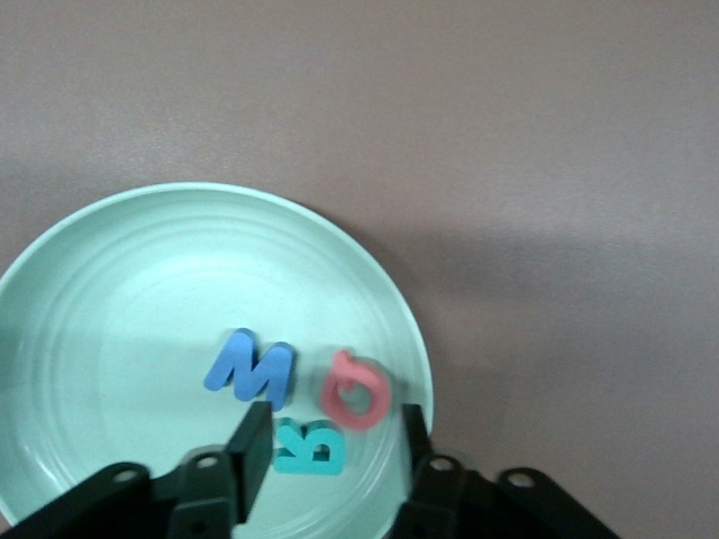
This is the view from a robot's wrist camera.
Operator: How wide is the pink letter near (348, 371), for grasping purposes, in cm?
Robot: 3.3 centimeters
